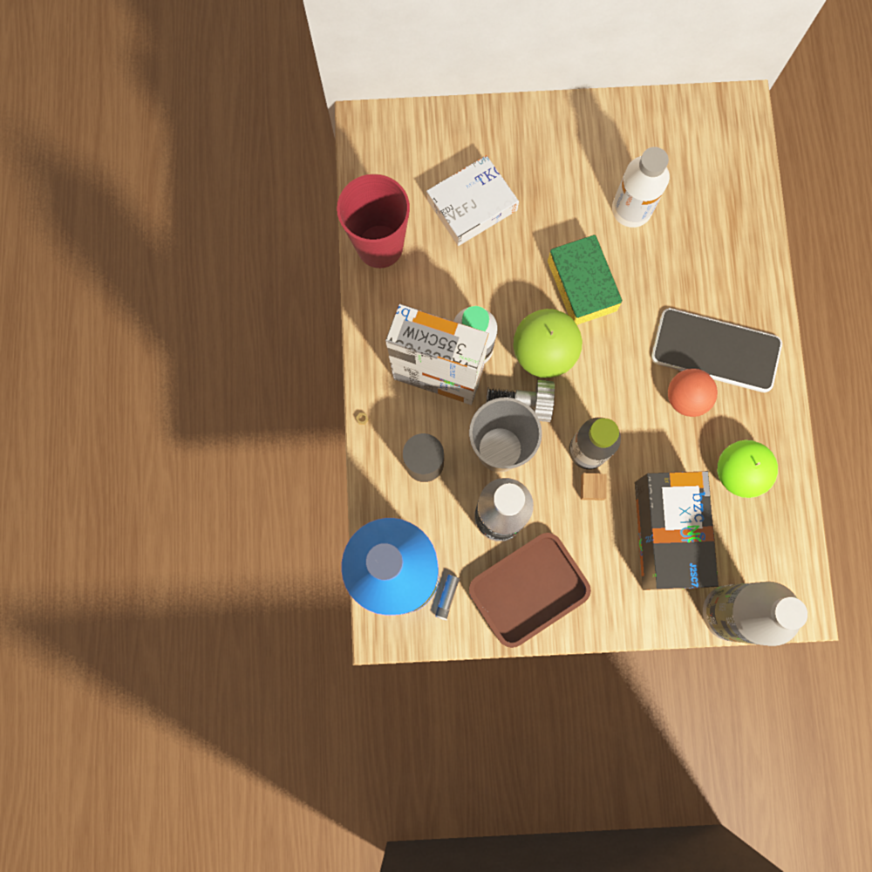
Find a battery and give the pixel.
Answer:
(447, 597)

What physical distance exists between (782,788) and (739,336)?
90.6cm

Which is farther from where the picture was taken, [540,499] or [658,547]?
[540,499]

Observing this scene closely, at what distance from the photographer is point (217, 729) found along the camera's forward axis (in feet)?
5.381

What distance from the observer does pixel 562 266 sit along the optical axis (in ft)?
3.651

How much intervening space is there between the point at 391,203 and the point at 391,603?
499 mm

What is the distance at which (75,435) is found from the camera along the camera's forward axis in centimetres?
173.8

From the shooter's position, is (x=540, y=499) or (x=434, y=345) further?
(x=540, y=499)

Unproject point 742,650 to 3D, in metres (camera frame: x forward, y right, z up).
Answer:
(1.658, 0.540, -0.377)

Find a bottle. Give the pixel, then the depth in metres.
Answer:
[503, 509], 0.917 metres

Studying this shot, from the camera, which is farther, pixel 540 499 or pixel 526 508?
pixel 540 499

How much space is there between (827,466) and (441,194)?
0.977 metres

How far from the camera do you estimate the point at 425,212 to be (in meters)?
1.165

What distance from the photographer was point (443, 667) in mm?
1657

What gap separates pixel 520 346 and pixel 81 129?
3.992 ft

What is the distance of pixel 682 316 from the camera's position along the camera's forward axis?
3.707 ft

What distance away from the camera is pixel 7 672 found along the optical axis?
1.660 metres

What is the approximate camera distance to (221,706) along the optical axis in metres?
1.647

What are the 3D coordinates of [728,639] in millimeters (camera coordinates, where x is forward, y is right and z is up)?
(1035, 322, -224)
